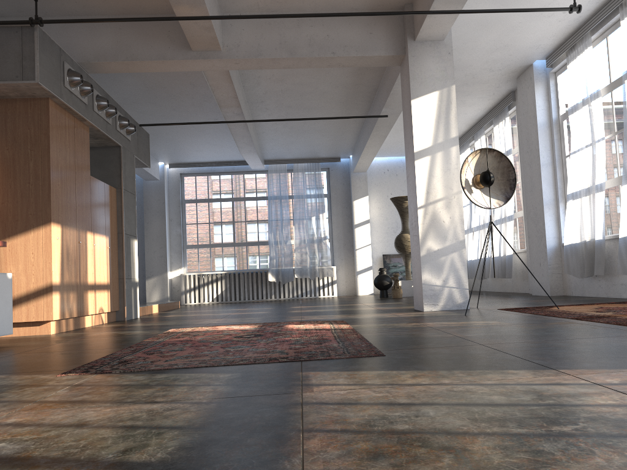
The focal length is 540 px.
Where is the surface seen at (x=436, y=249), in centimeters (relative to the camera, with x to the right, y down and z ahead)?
(126, 4, 682)

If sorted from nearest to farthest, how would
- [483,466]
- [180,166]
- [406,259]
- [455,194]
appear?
[483,466]
[455,194]
[406,259]
[180,166]

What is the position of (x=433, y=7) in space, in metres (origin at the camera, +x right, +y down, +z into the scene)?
(1.09, -2.71, 6.14)

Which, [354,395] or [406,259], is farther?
[406,259]

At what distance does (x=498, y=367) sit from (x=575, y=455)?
49.0 inches

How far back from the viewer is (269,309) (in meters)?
9.32

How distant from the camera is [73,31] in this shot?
6874mm

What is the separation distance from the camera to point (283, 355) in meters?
3.24

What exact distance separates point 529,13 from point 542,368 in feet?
21.4

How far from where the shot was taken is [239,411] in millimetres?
1884

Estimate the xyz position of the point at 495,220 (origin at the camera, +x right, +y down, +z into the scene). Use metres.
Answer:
(3.44, -0.58, 11.74)

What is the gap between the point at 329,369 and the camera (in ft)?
8.83

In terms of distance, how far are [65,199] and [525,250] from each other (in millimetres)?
8138

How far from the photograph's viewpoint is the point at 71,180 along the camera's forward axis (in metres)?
6.77

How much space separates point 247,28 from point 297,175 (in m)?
8.52

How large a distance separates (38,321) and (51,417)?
4809 millimetres

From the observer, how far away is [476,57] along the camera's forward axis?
886 cm

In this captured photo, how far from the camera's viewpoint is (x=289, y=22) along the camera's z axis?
23.2 ft

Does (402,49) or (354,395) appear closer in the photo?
(354,395)

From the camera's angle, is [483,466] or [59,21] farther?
[59,21]

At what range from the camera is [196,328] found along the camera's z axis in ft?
18.1

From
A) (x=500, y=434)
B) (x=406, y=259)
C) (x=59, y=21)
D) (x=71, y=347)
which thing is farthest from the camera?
(x=406, y=259)

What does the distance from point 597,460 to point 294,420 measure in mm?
878
